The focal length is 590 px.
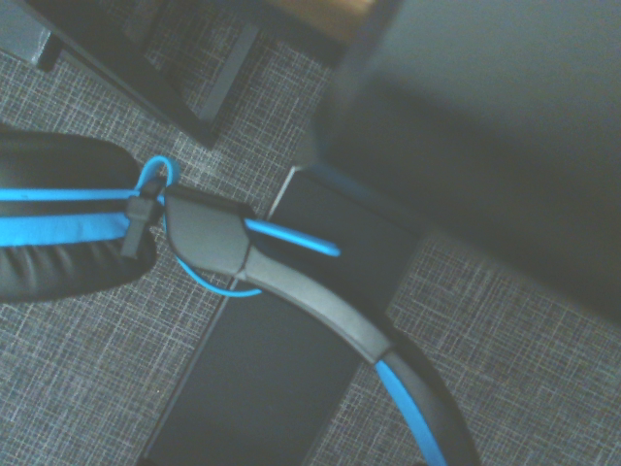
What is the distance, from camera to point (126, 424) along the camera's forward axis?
2.661ft

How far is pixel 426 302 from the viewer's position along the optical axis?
0.808 m

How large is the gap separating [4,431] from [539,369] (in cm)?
73.7

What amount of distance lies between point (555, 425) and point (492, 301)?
201mm

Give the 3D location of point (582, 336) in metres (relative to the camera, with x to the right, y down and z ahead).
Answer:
(0.375, 0.151, 0.823)

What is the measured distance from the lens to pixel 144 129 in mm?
805

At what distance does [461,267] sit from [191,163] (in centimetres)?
39.6

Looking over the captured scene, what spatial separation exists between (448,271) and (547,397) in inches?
8.98

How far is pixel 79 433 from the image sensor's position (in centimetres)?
80.9

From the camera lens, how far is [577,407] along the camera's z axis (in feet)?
2.729

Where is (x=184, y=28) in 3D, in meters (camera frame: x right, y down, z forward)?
(-0.169, -0.265, 0.788)

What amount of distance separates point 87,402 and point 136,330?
4.66 inches

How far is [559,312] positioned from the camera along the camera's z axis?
0.818 m

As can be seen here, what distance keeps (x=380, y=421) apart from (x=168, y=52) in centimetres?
58.2

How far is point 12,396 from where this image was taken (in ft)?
2.624

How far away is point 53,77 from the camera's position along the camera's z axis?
794 mm

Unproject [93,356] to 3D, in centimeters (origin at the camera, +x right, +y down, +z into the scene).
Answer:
(-29.4, 17.5, 80.1)

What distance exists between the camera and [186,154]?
810mm
